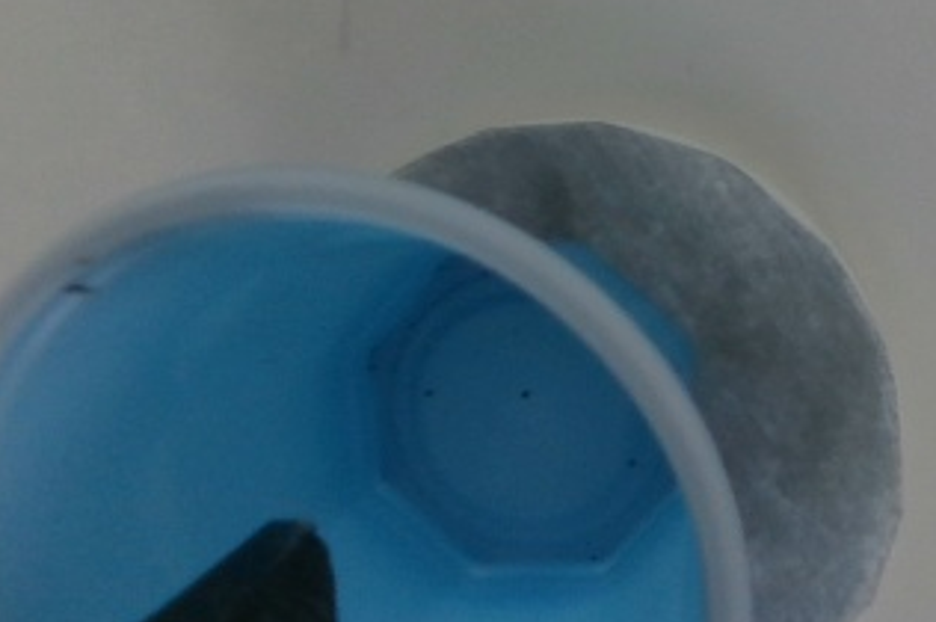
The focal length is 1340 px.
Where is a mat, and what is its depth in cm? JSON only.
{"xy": [798, 386], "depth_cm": 18.6}
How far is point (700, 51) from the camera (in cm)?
18.3
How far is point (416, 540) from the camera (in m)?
0.19
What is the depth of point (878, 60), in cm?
18.2
